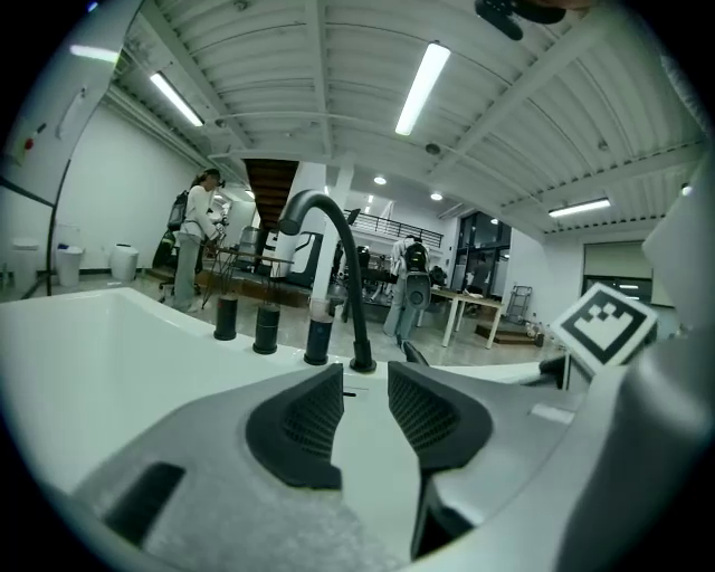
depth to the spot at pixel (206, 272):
7.5 ft
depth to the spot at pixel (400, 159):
8.3 ft
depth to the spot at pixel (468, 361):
5.7 ft
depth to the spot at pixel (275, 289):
8.5 ft
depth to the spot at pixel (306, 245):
9.7 ft
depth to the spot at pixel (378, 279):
7.9 ft
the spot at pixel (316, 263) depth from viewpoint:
9.7 ft
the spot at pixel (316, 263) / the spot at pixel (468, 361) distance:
9.1 ft
